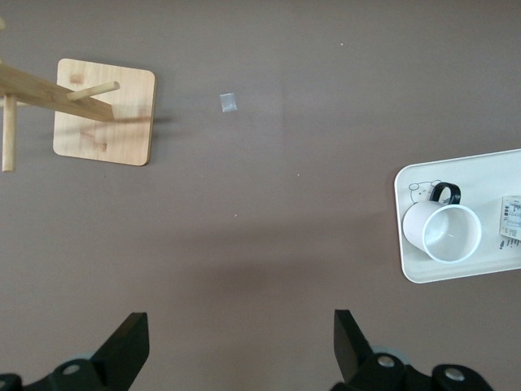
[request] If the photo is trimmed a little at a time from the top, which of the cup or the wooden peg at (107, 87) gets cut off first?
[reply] the wooden peg
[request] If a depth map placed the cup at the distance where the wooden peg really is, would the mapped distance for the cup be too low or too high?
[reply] too low
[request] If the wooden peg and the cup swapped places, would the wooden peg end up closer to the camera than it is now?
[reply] no
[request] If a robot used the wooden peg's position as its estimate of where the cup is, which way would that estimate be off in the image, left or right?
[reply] left
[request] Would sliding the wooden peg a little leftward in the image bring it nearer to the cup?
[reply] no
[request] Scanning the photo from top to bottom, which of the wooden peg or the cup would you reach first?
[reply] the wooden peg
